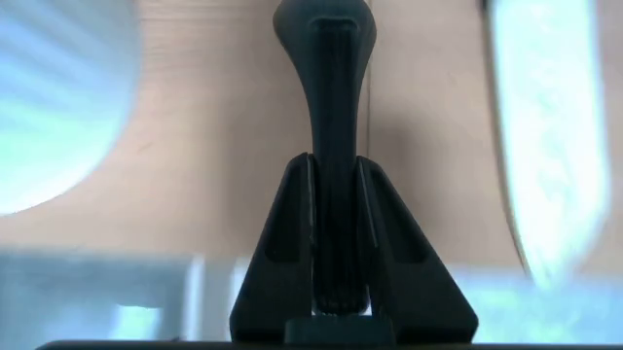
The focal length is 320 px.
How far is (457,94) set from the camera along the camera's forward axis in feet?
0.535

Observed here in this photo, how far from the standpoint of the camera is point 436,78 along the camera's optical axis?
0.163 meters

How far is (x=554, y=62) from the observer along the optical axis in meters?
0.165

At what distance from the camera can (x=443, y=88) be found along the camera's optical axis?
16.3 centimetres

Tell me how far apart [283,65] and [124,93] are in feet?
0.319

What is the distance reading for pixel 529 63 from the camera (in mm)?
166

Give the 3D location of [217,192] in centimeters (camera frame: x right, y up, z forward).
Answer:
(-4.9, -1.0, 17.0)

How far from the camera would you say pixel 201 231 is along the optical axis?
0.166 metres

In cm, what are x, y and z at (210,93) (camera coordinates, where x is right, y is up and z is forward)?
(-5.7, 4.6, 18.2)

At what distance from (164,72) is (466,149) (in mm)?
174

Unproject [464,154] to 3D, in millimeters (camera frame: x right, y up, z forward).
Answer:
(78, 10, 160)

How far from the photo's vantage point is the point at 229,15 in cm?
19.2

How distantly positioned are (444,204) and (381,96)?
0.063 m

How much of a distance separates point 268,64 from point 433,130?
97 millimetres

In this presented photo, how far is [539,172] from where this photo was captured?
15.6 centimetres

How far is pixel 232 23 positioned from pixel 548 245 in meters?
0.207

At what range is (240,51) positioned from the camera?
185mm

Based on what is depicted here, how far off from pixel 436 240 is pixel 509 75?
0.312 feet
